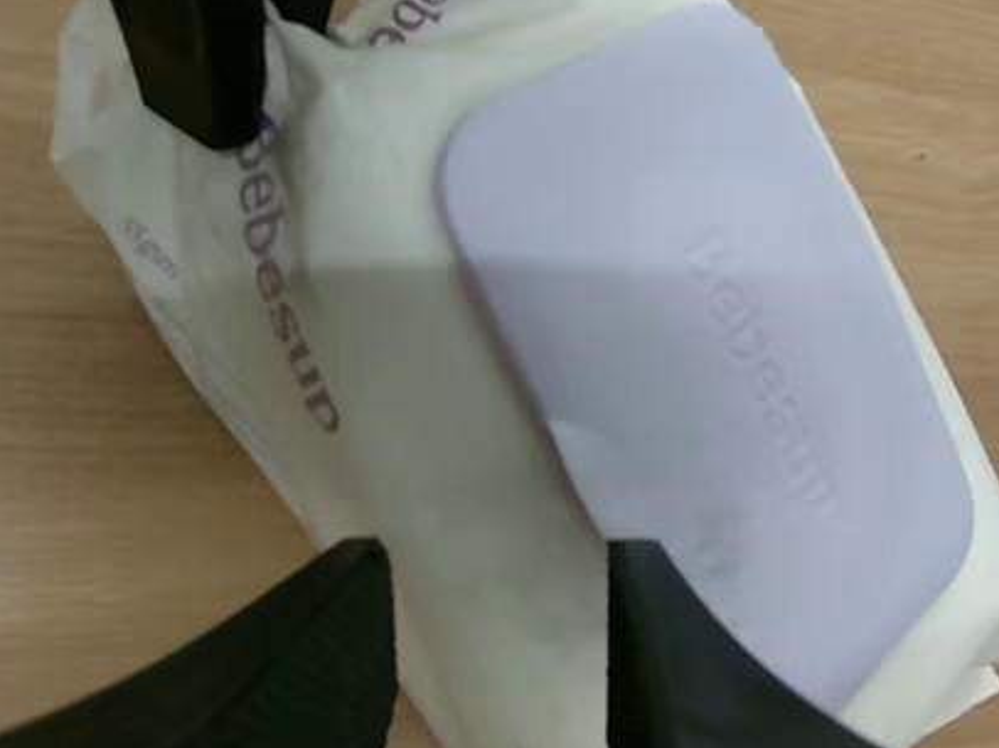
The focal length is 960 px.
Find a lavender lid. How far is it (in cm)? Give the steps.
Location: (704, 340)
Endpoints: (576, 63), (879, 668)
Span in pixels = √((879 - 576)² + (668 - 63)²) = 677 px
True span ≈ 11.0 cm
Depth = focal length · true span / span in pixels = 960 · 11.0 / 677 = 15.6 cm
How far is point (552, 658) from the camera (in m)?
0.142
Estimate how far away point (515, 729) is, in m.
0.144
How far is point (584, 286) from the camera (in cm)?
13.5
